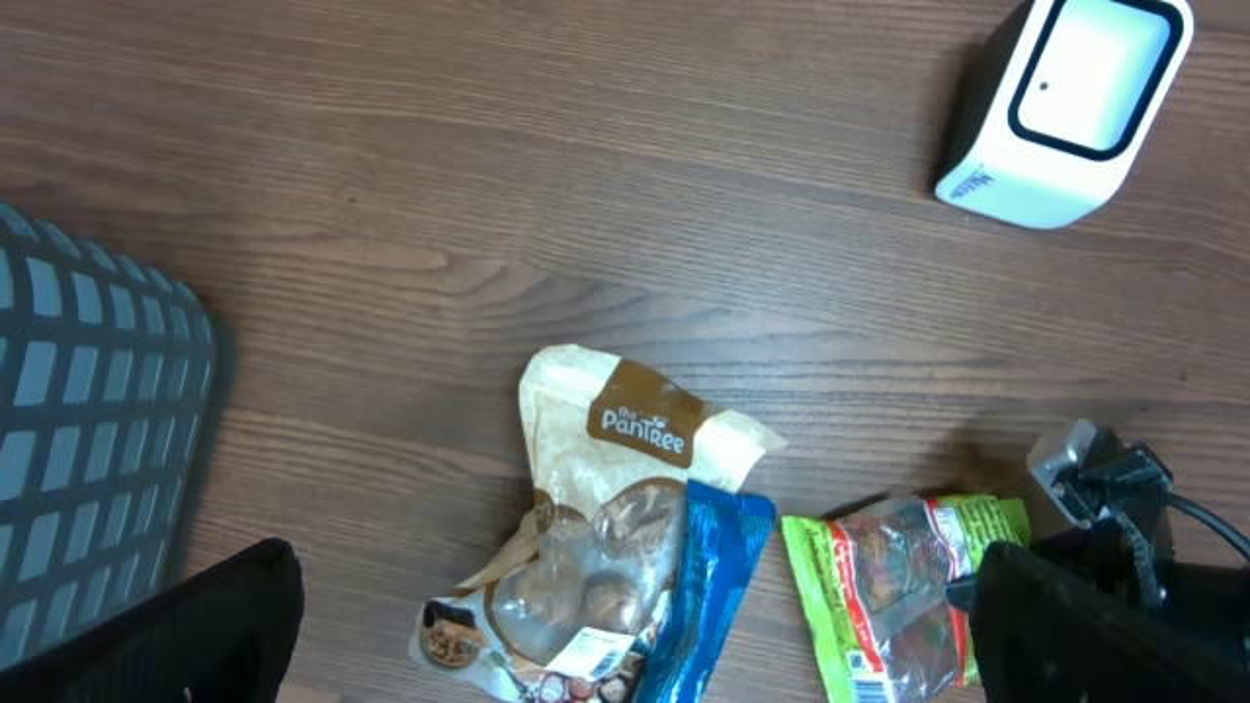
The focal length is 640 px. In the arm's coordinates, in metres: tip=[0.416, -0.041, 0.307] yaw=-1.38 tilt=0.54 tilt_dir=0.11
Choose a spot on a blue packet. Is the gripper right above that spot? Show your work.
Blue packet: pixel (731, 518)
Going straight down, the gripper lands at: (602, 453)
Gap right in the picture ≈ 0.077 m
Gap up in the picture ≈ -0.038 m
Picture right, in the arm's axes = (cos(yaw), sin(yaw)) = (cos(-1.38), sin(-1.38)) = (0.190, -0.982)
Picture up, in the arm's axes = (-sin(yaw), cos(yaw)) = (0.982, 0.190)
Move = gap right × picture right + gap up × picture up = 0.077 × (0.190, -0.982) + (-0.038) × (0.982, 0.190) = (-0.023, -0.083) m
Goal = tip + move = (0.416, -0.041) + (-0.023, -0.083) = (0.393, -0.124) m
Distance to move = √((-0.023)² + (-0.083)²) = 0.086 m
Lined up (within 0.02 m)? 0.086 ≥ 0.02, so no
